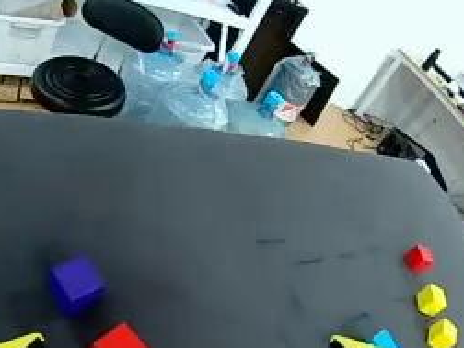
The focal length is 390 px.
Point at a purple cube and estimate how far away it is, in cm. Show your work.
Position in the image: (76, 282)
Edges: (64, 261), (88, 307)
Size in the image = √((88 − 64)² + (307 − 261)²) = 52 px
Actual size ≈ 3.8 cm
Depth = focal length × actual size ÷ size in the image = 390 × 3.8 ÷ 52 = 28.5 cm
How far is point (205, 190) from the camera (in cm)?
43.9
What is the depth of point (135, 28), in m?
1.15
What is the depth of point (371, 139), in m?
2.71
